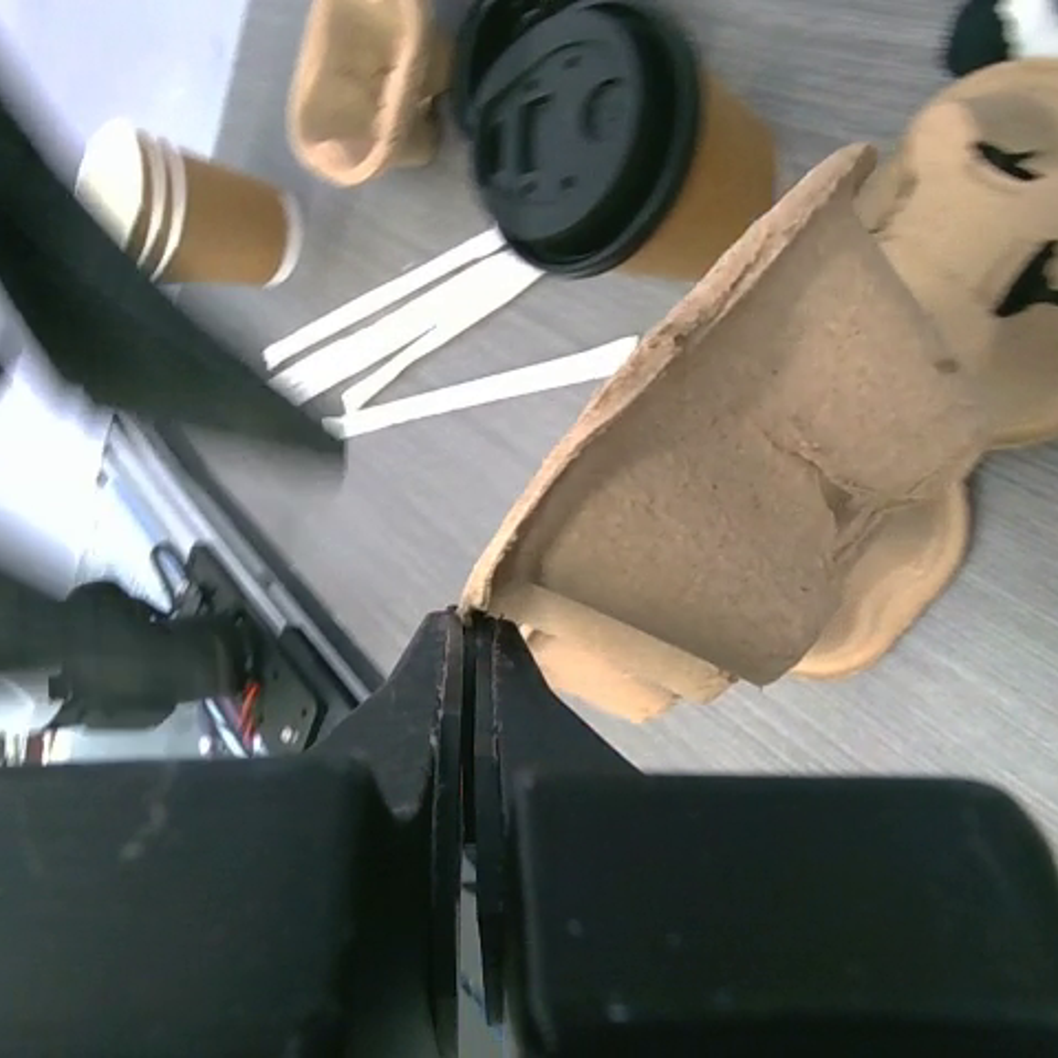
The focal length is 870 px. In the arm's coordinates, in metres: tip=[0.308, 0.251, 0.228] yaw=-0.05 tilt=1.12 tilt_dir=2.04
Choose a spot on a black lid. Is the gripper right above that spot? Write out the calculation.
Black lid: at (589, 104)
Spot straight below the gripper: (916, 595)
Error right in the picture: about -0.060 m
Error up in the picture: about 0.155 m
Picture right, in the arm's axes = (cos(yaw), sin(yaw)) = (cos(-0.05), sin(-0.05)) = (0.999, -0.050)
Picture up, in the arm's axes = (-sin(yaw), cos(yaw)) = (0.050, 0.999)
Move = error right * picture right + error up * picture up = -0.060 * (0.999, -0.050) + 0.155 * (0.050, 0.999) = (-0.052, 0.158) m
New position = tip + move = (0.308, 0.251) + (-0.052, 0.158) = (0.256, 0.409) m
Length of the move = sqrt((-0.052)^2 + 0.158^2) = 0.166 m
Lined up (within 0.02 m)? 0.166 >= 0.02, so no
